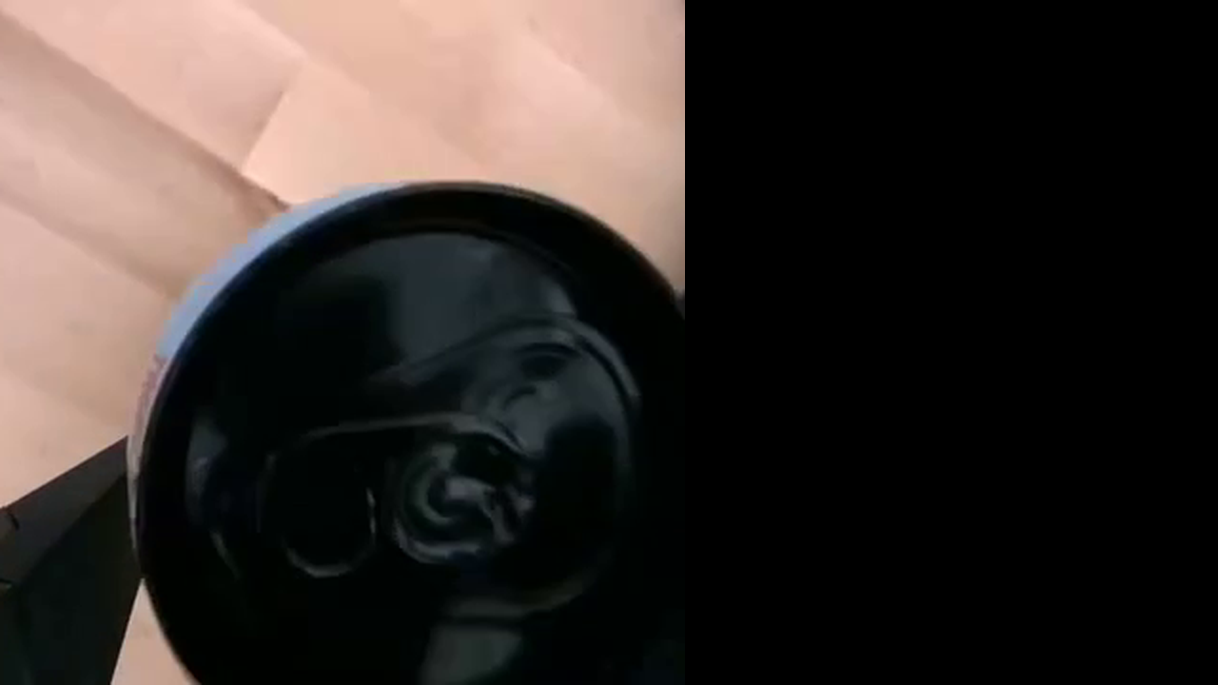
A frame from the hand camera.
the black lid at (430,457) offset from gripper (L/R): Right 1.0 cm
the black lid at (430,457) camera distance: 8.3 cm
